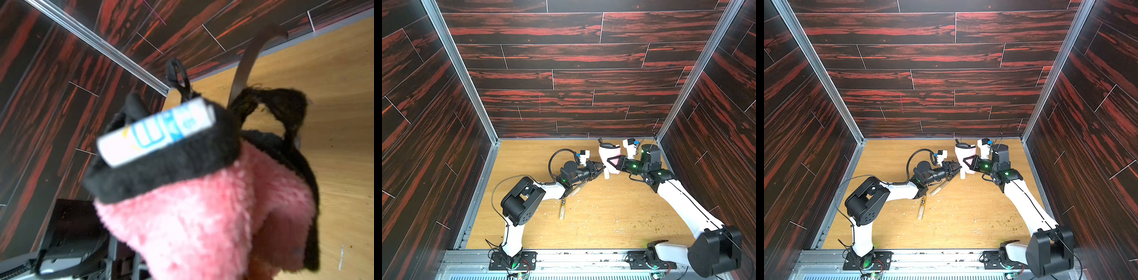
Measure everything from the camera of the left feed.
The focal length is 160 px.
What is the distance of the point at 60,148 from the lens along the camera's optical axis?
642mm

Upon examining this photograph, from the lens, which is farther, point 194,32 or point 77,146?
point 77,146

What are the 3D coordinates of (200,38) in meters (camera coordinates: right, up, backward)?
(0.043, 0.296, -0.485)

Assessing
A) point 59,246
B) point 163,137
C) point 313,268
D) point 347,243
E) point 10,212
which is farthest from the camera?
point 10,212

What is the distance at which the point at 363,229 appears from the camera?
0.201 meters

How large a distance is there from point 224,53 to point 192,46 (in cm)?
10.9

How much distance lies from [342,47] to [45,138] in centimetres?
91.0

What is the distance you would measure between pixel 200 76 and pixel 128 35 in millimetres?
307

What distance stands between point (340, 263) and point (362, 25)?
0.387 m

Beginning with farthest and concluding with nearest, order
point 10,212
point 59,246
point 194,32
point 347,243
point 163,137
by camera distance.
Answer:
point 10,212 > point 194,32 > point 347,243 > point 59,246 > point 163,137

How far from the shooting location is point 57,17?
59.2 cm

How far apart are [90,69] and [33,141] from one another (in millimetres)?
338

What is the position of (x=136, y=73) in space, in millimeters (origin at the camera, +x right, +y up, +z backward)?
(-251, 308, -792)

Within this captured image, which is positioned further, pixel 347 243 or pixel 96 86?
pixel 96 86

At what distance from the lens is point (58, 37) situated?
0.619 m

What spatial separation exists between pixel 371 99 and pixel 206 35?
1.315 feet

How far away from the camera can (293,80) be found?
34.4 centimetres

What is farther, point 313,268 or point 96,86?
point 96,86

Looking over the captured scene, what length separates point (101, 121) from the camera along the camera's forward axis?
72.5 cm

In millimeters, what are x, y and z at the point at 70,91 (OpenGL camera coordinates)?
(-468, 184, -651)

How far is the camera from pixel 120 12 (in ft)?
1.590

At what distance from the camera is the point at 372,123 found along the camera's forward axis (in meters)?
0.227

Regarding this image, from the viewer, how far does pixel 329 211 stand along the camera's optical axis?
231mm
